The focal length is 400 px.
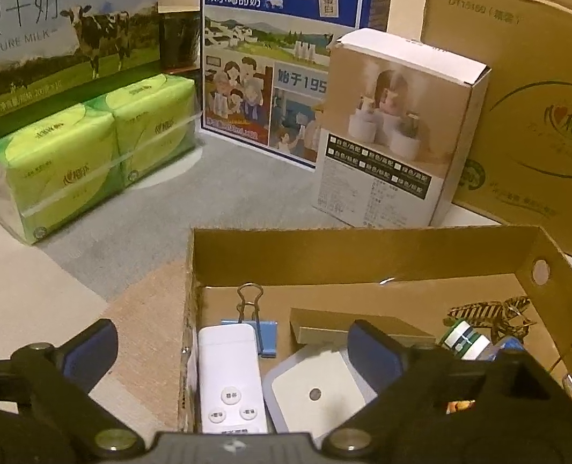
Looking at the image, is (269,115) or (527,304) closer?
(527,304)

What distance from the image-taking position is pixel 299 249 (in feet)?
1.02

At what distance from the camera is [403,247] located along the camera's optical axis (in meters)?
0.33

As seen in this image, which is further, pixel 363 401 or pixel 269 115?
pixel 269 115

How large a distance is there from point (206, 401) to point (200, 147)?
36.6 centimetres

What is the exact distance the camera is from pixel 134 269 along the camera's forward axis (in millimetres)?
331

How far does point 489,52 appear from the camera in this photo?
36.1cm

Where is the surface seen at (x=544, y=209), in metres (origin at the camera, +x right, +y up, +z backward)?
(0.319, 0.026, -0.415)

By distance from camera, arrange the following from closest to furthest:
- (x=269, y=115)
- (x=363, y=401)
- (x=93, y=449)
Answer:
(x=93, y=449) → (x=363, y=401) → (x=269, y=115)

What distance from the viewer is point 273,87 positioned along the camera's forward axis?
46.8 cm

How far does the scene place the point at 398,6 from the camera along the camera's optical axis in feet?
2.39

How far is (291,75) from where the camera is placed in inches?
17.64

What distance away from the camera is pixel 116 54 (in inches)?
15.67

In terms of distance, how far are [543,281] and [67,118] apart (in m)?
0.51

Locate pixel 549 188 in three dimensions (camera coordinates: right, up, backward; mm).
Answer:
(316, 50, -399)

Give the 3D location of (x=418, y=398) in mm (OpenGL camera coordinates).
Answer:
(28, -35, -75)

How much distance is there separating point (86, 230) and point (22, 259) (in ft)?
0.24

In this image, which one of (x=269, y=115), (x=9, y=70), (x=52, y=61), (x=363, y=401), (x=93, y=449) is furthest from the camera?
(x=269, y=115)

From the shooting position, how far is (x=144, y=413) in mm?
232

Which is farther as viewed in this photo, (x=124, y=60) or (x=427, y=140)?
(x=124, y=60)

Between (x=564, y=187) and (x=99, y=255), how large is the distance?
51.0cm

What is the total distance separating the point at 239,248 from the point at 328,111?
161mm

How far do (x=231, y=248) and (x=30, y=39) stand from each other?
11.17 inches
